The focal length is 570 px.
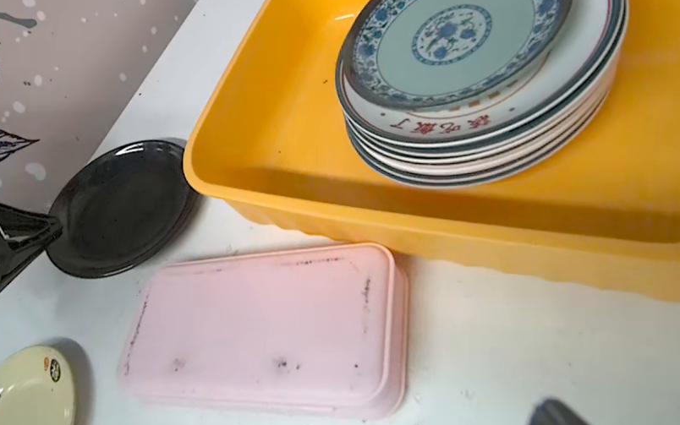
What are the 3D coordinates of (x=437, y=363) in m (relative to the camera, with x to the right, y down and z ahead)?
(0.049, 0.073, 0.342)

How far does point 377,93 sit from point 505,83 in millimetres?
87

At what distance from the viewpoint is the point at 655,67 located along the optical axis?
0.369 metres

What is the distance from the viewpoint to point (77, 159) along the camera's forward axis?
27.11 inches

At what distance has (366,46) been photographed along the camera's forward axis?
0.419 meters

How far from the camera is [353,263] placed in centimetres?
36.1

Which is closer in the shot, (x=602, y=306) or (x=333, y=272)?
(x=602, y=306)

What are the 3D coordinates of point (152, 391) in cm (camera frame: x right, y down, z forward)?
(-12.5, 10.8, 38.1)

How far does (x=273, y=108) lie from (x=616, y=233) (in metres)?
0.271

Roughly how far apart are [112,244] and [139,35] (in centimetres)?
35.0

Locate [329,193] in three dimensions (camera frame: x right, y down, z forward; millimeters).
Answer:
(-11, -16, 436)

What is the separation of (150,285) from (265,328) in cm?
11.5

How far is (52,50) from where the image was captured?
2.075 feet

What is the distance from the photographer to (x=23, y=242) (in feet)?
1.451

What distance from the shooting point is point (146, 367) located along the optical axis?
38.8cm

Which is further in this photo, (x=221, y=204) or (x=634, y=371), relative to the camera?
(x=221, y=204)

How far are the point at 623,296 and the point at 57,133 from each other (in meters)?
0.608

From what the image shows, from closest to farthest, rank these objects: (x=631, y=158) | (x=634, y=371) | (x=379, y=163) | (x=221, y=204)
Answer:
(x=634, y=371) < (x=631, y=158) < (x=379, y=163) < (x=221, y=204)

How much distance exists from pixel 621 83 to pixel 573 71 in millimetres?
67

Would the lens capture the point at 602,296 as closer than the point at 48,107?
Yes

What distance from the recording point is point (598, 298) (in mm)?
323

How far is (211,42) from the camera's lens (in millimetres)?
638

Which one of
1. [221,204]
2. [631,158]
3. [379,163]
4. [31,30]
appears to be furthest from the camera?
[31,30]
